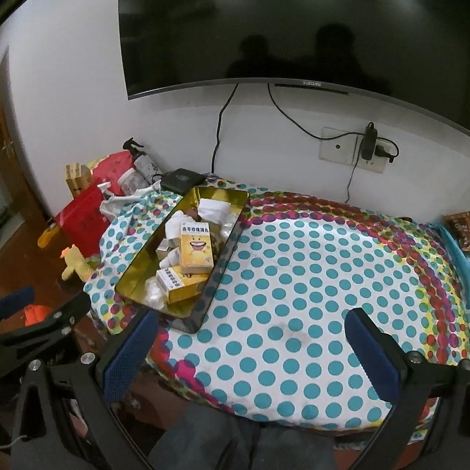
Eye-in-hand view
Q1. Grasp planning: width of the upright-leaning yellow box at x=196, y=258 in centimetres? Digits only.
A1. 5.1

Q2. Work out whether the small brown box at x=78, y=175 or the polka-dot cloth at x=270, y=354 is the more distant one.
A2. small brown box

Q3. Please tell me the depth of the upright-leaning yellow box at x=196, y=258 as seen from the camera. (in centimetres) Digits only.
A3. 34.2

